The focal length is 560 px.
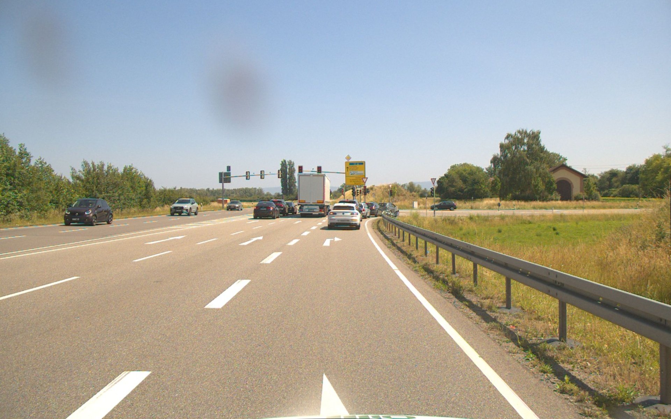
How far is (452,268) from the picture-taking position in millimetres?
13021

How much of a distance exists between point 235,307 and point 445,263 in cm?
732

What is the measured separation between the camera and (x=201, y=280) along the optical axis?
1094 centimetres

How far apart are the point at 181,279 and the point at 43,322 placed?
4.07 meters

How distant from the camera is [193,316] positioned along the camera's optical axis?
24.6ft

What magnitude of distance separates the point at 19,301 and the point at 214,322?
3.56 metres

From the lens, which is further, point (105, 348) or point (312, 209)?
point (312, 209)

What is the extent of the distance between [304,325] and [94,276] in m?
6.29

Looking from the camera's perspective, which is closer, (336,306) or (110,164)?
(336,306)

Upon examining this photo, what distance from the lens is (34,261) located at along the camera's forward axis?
1419cm

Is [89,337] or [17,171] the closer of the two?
[89,337]

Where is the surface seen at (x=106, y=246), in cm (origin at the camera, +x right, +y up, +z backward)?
(-796, -130, -1914)

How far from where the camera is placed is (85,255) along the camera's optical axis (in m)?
15.8

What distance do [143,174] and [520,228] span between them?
40387 mm

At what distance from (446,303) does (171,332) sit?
4115 millimetres

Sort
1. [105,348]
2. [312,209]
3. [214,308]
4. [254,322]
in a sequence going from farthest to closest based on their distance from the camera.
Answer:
1. [312,209]
2. [214,308]
3. [254,322]
4. [105,348]

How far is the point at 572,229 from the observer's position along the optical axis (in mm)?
57046

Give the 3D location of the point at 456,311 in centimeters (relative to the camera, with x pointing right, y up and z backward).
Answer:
(165, -143, -805)

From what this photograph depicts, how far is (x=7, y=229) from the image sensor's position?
17132 millimetres

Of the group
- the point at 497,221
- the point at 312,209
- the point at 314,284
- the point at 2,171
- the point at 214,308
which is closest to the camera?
the point at 214,308

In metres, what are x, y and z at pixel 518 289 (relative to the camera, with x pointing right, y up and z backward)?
(3.19, -1.44, -10.16)

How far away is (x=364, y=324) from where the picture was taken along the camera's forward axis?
720 centimetres

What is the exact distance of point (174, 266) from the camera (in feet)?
43.3
